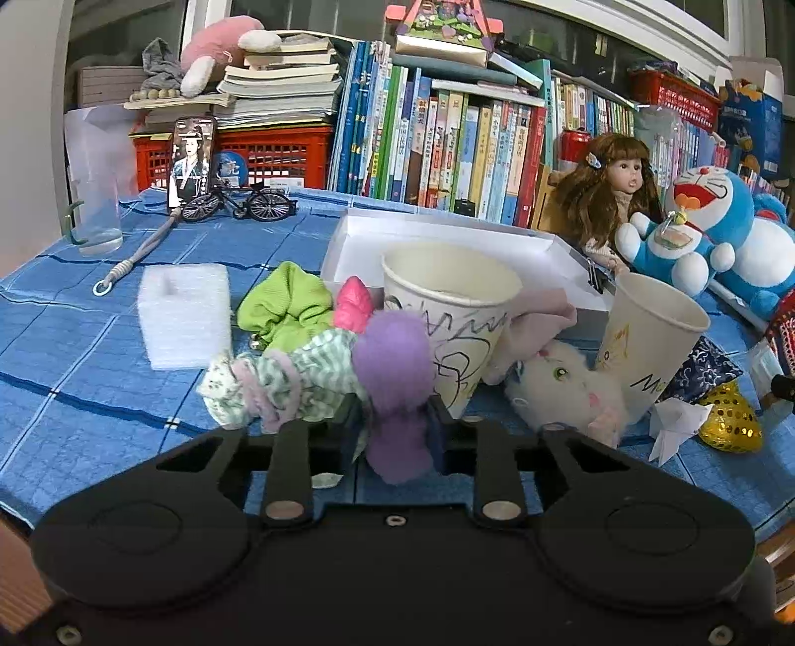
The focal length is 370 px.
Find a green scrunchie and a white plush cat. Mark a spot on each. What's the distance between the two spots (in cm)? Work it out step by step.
Green scrunchie: pixel (285, 307), depth ~ 23.4 cm
White plush cat: pixel (572, 388), depth ~ 19.4 cm
Gap in the image plane ~ 17.9 cm
Depth gap = 23.4 - 19.4 = 4.0 cm
Straight-line distance = sqrt(gap in the image plane**2 + depth gap**2) = sqrt(17.9**2 + 4.0**2) = 18.3 cm
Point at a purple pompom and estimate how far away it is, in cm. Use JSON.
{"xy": [395, 368], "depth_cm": 12.7}
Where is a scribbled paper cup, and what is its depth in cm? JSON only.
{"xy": [449, 318], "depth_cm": 16.5}
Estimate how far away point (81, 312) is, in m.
0.251
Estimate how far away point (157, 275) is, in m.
0.206
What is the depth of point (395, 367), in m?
0.127
